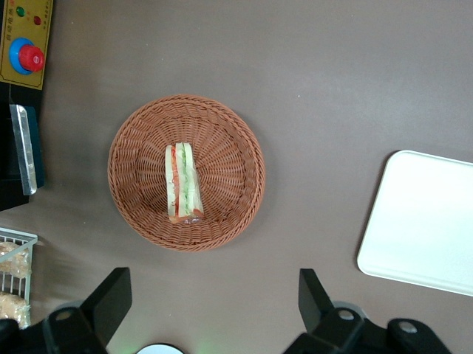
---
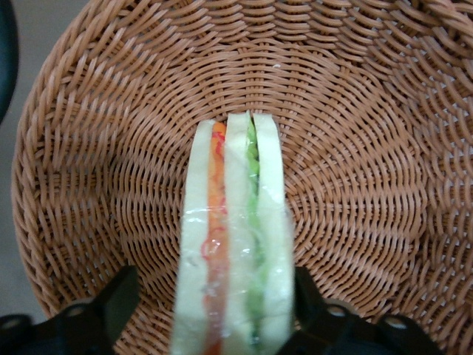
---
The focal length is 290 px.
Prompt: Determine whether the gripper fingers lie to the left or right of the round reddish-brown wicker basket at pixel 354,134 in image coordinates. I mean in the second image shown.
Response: Left

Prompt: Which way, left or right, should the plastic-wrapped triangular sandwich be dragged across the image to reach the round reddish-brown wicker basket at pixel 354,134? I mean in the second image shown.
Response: Right

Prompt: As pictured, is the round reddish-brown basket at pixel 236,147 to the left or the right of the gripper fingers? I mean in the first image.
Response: Right

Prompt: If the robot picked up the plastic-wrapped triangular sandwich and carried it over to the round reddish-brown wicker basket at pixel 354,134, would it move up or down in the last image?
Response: Up

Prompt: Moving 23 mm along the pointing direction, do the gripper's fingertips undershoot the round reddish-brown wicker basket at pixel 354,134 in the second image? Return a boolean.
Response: True

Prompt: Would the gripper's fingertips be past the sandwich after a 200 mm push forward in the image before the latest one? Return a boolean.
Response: False

